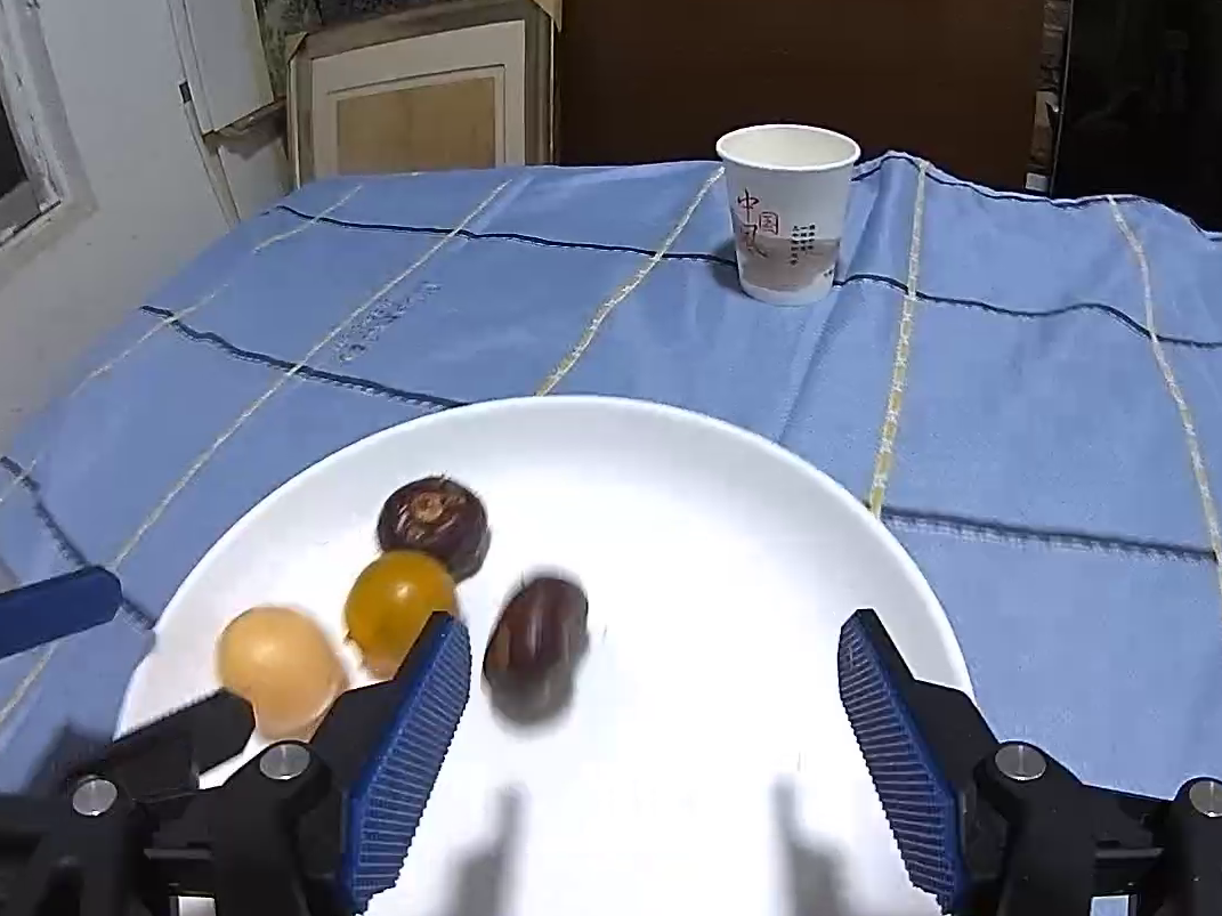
To fit around the paper cup, the fingers should spread 0.059m.
Along the camera's viewing axis, the dark brown fruit located at 439,519 is 0.230m out.
The straight-line distance between the dark brown fruit located at 439,519 and the paper cup located at 788,173 is 0.221m.
